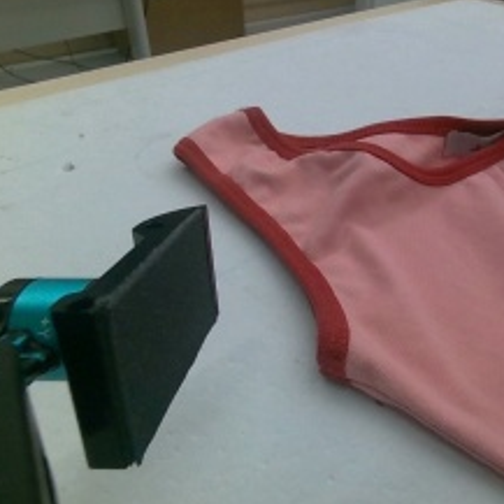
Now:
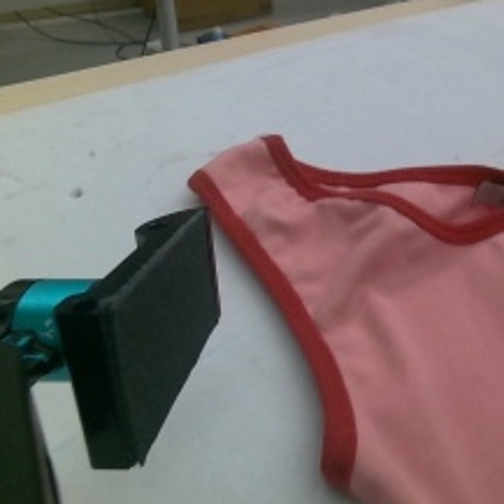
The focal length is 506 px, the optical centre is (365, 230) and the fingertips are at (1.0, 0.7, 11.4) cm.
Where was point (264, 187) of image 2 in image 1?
[247, 151]
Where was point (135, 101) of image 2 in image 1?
[120, 93]
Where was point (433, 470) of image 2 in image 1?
[422, 358]
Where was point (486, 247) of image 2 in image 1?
[461, 187]
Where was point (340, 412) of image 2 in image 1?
[333, 315]
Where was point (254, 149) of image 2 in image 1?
[235, 120]
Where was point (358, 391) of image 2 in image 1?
[349, 302]
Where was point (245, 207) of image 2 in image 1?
[230, 166]
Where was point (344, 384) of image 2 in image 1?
[336, 297]
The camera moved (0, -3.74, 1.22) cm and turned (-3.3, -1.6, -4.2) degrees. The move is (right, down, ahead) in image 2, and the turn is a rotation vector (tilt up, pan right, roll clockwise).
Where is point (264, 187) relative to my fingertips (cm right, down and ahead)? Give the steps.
Match in image 1: (247, 151)
Lens distortion: small
Corrected for the turn = (247, 151) rotated by (3.3, 1.6, 4.2) degrees = (268, 113)
Parallax in y = 113 − 187 = -74 px
Pixels from centre = 113 − 230 = -117 px
Depth = (focal length × move down − pixels from centre × move ahead) / parallax = (506 × (-3.74) − (-117) × 1.22) / (-74) = (-1892.44 − (-142.74)) / (-74) = -1749.7 / (-74) = 23.6 cm
Right of the camera = (x − centre x) × depth / focal length = (264 − 365) × 23.6 / 506 = -4.7 cm
Down from the camera = (y − centre y) × depth / focal length = (187 − 230) × 23.6 / 506 = -2.0 cm
Offset = (right, down, depth) − fingertips = (-4.7, -2.0, 23.6) − (1.0, 0.7, 11.4) = (-5.7, -2.7, 12.2) cm
If I closed now, would that point be between the fingertips? no
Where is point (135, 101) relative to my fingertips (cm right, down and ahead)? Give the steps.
Match in image 1: (120, 93)
Lens distortion: small
Corrected for the turn = (120, 93) rotated by (3.3, 1.6, 4.2) degrees = (145, 46)
Parallax in y = 46 − 101 = -55 px
Pixels from centre = 46 − 230 = -184 px
Depth = (focal length × move down − pixels from centre × move ahead) / parallax = (506 × (-3.74) − (-184) × 1.22) / (-55) = (-1892.44 − (-224.48)) / (-55) = -1667.96 / (-55) = 30.3 cm
Right of the camera = (x − centre x) × depth / focal length = (135 − 365) × 30.3 / 506 = -13.8 cm
Down from the camera = (y − centre y) × depth / focal length = (101 − 230) × 30.3 / 506 = -7.7 cm
Offset = (right, down, depth) − fingertips = (-13.8, -7.7, 30.3) − (1.0, 0.7, 11.4) = (-14.8, -8.4, 18.9) cm
If I closed now, would that point be between the fingertips? no
